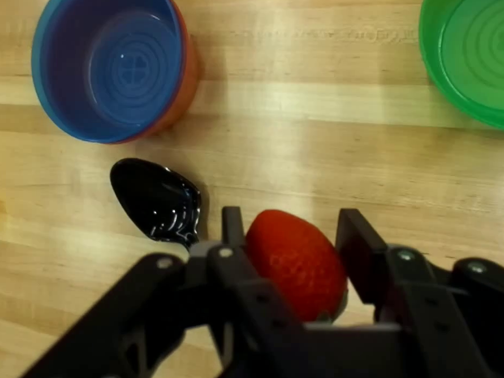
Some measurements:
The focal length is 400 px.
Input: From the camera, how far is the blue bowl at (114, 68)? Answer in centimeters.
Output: 31.4
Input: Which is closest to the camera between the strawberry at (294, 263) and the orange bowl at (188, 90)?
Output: strawberry
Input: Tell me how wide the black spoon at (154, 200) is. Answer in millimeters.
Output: 67
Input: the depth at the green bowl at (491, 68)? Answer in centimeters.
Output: 24.3
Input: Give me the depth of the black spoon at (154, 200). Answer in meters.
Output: 0.299
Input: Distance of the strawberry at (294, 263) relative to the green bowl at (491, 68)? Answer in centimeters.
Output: 20.0
